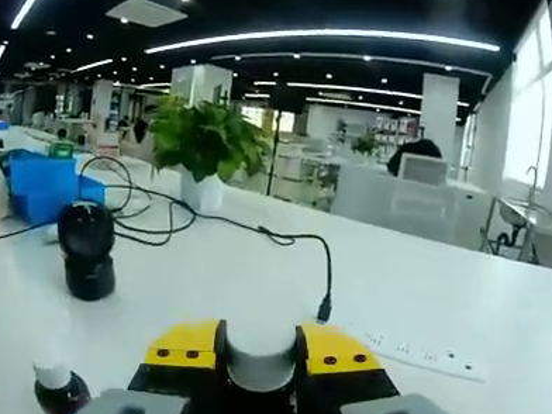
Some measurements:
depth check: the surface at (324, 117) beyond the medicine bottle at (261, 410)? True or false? true
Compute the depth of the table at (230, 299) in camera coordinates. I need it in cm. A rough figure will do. Approximately 44 centimeters.
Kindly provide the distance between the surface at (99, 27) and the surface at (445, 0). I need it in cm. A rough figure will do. 533 centimeters or so.
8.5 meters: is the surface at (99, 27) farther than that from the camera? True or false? false
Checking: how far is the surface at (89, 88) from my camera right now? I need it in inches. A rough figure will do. Roughly 189 inches.
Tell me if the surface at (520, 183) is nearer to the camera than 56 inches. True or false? false
